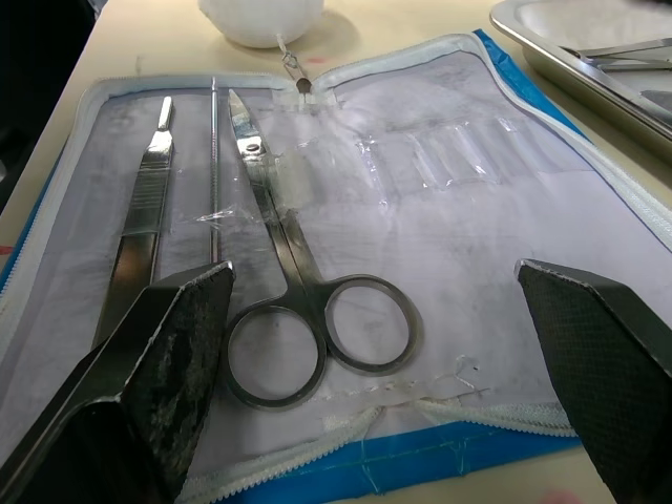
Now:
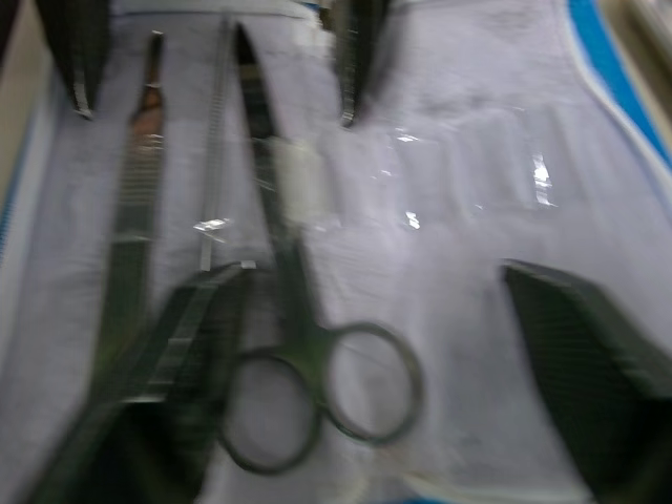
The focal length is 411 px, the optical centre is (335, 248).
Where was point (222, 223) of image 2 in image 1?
[222, 214]
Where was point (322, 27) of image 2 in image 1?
[301, 92]
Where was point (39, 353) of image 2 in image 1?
[50, 321]
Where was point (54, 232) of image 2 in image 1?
[71, 231]
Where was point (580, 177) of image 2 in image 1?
[531, 164]
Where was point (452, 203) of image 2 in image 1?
[424, 189]
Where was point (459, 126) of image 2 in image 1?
[421, 139]
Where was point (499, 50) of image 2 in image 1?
[445, 92]
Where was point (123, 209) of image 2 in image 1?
[134, 212]
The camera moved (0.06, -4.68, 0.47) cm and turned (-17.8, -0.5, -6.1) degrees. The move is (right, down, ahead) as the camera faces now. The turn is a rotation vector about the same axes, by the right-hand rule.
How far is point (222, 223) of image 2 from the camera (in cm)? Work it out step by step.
In image 1: (222, 214)
Lens distortion: small
Corrected for the turn = (222, 214) rotated by (17.8, 0.5, 6.1) degrees = (228, 65)
Disparity in y = 65 - 223 = -158 px
Pixels from centre = 65 - 248 = -183 px
Depth = (focal length * move down - pixels from centre * move ahead) / disparity = (411 * (-4.68) - (-183) * 0.47) / (-158) = (-1923.48 - (-86.01)) / (-158) = -1837.47 / (-158) = 11.6 cm
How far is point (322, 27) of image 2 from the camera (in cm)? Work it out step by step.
In image 1: (301, 92)
Lens distortion: small
Corrected for the turn = (301, 92) rotated by (17.8, 0.5, 6.1) degrees = (326, -83)
Disparity in y = -83 - 27 = -110 px
Pixels from centre = -83 - 248 = -331 px
Depth = (focal length * move down - pixels from centre * move ahead) / disparity = (411 * (-4.68) - (-331) * 0.47) / (-110) = (-1923.48 - (-155.57)) / (-110) = -1767.91 / (-110) = 16.1 cm
